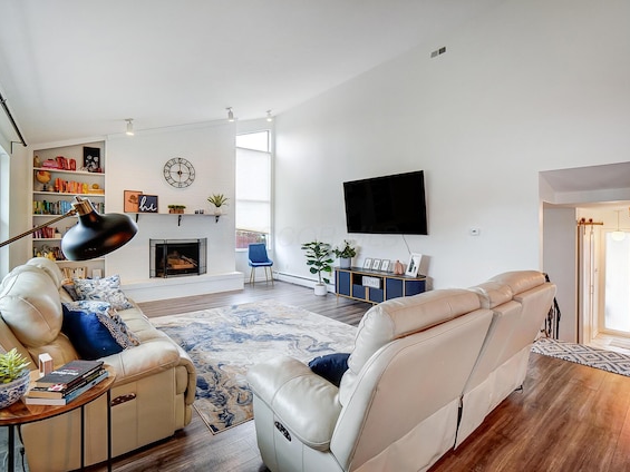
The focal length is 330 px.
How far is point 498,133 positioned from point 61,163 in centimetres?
653

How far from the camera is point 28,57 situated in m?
2.81

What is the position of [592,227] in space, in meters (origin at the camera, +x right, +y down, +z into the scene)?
(4.79, -0.14, 5.56)

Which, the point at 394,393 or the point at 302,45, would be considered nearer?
the point at 394,393

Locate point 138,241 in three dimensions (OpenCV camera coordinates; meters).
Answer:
(-3.15, 0.09, 6.10)

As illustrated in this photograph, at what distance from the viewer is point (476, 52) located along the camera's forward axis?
4.26m

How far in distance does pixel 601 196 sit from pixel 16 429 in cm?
571

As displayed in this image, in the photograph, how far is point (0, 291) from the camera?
6.80ft

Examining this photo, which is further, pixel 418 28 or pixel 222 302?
pixel 222 302

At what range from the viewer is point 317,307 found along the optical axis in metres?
5.46

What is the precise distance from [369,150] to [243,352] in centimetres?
394

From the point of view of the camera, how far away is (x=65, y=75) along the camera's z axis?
323 centimetres

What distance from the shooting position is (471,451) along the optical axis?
1954 millimetres

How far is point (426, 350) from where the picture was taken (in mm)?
1266

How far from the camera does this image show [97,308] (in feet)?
8.02

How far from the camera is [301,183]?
7376mm

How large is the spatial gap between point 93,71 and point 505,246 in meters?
4.87

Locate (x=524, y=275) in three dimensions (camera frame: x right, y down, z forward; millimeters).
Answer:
(1456, 274, 2256)

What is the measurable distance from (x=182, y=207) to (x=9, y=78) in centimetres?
344

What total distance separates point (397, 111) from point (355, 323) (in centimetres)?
339

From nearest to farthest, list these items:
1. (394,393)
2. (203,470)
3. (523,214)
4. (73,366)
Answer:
(394,393), (73,366), (203,470), (523,214)

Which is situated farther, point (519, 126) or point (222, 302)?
point (222, 302)

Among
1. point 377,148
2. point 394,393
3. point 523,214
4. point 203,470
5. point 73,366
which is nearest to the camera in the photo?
point 394,393
